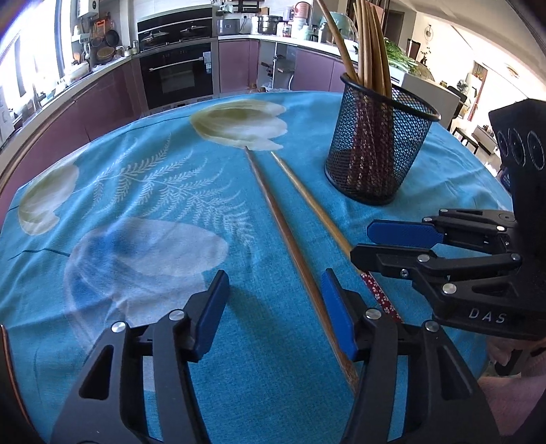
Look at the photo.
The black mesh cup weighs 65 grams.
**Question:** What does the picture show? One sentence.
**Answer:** A black gripper reaches over a blue tablecloth with two thin sticks lying on it, beside a black mesh cup holding more sticks, in a kitchen.

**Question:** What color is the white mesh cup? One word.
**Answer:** Black

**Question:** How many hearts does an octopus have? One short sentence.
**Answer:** An octopus has three hearts.

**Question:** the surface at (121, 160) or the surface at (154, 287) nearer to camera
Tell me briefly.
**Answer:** I'd say the surface at (154, 287).

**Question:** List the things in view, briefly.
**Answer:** Gripper, wooden sticks, black mesh cup, blue tablecloth, oven, cabinets

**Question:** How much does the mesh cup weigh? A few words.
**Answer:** 65 grams

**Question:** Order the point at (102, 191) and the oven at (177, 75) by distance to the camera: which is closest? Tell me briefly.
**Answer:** The point at (102, 191) is nearer the lens.

